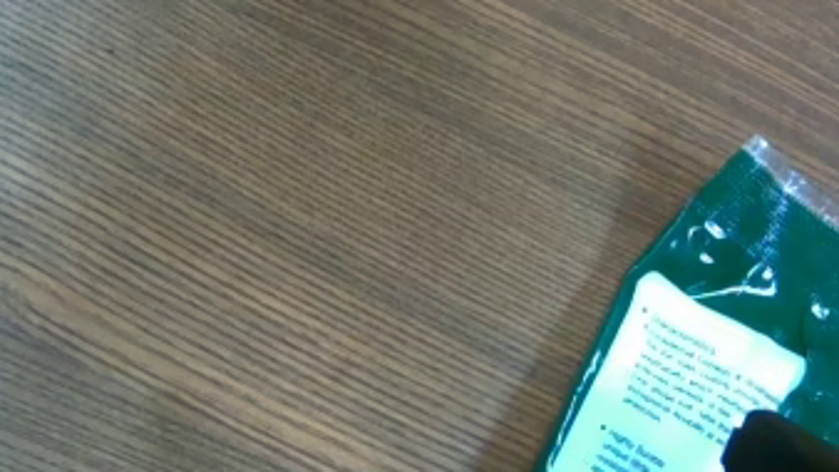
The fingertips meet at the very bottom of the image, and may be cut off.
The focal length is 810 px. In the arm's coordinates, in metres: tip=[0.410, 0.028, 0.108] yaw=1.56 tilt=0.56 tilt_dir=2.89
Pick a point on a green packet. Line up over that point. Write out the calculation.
Green packet: at (775, 314)
Where the gripper would land: (236, 343)
Error right in the picture ≈ 0.152 m
Error up in the picture ≈ 0.007 m
Picture right, in the arm's axes = (cos(yaw), sin(yaw)) = (cos(1.56), sin(1.56)) = (0.011, 1.000)
Picture up, in the arm's axes = (-sin(yaw), cos(yaw)) = (-1.000, 0.011)
Move = error right * picture right + error up * picture up = 0.152 * (0.011, 1.000) + 0.007 * (-1.000, 0.011) = (-0.005, 0.152) m
New position = tip + move = (0.410, 0.028) + (-0.005, 0.152) = (0.405, 0.180) m
Length of the move = sqrt((-0.005)^2 + 0.152^2) = 0.152 m
Already lined up (within 0.02 m)? 0.152 >= 0.02, so no
